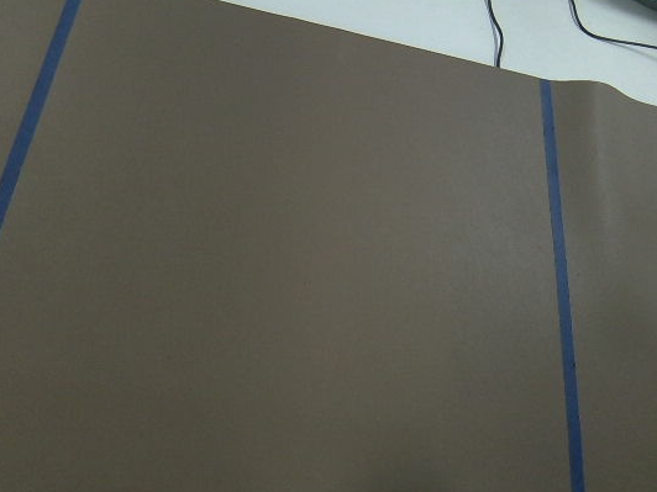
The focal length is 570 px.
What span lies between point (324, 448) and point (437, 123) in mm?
273

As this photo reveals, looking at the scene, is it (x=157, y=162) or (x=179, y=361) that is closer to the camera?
(x=179, y=361)

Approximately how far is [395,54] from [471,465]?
1.090 feet

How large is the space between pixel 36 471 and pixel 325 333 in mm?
185

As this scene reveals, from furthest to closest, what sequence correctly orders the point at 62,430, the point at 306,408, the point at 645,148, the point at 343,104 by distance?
the point at 645,148 → the point at 343,104 → the point at 306,408 → the point at 62,430

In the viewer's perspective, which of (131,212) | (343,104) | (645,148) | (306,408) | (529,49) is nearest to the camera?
(306,408)

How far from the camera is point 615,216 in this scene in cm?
47.7

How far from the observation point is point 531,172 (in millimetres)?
476

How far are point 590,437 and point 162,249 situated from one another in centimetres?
32.1

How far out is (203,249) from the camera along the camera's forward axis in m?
0.386

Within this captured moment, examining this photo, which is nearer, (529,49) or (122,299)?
(122,299)

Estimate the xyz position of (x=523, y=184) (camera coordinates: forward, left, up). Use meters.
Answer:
(0.469, -0.158, 0.050)

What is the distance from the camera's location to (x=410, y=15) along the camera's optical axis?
2.181 ft

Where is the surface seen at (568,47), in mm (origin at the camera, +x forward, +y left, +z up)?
(705, -292, 242)

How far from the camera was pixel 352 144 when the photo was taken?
447 millimetres

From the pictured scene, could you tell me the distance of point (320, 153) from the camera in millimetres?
437

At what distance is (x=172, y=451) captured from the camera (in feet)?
1.090

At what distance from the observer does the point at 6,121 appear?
392mm

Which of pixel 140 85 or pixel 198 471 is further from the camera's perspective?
pixel 140 85

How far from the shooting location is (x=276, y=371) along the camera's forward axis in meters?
0.364

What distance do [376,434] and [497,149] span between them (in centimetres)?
25.6

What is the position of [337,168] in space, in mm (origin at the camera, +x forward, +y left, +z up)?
(436, -7, 59)

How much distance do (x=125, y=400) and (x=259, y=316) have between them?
0.096 meters
